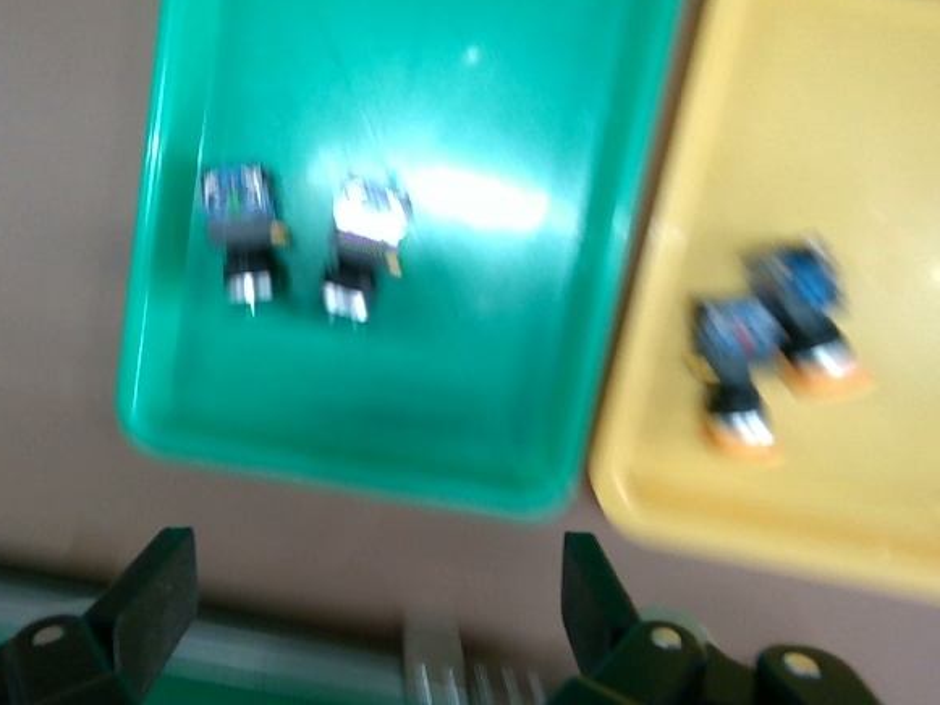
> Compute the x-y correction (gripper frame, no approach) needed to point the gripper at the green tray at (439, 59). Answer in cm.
right 1.9 centimeters, up 17.8 centimeters
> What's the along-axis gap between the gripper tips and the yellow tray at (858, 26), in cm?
around 18.5 centimeters
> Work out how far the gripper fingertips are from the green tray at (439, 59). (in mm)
around 261 millimeters
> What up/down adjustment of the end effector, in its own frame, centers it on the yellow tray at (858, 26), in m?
up 0.194 meters
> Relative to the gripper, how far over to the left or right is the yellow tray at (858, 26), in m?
right 0.241 meters
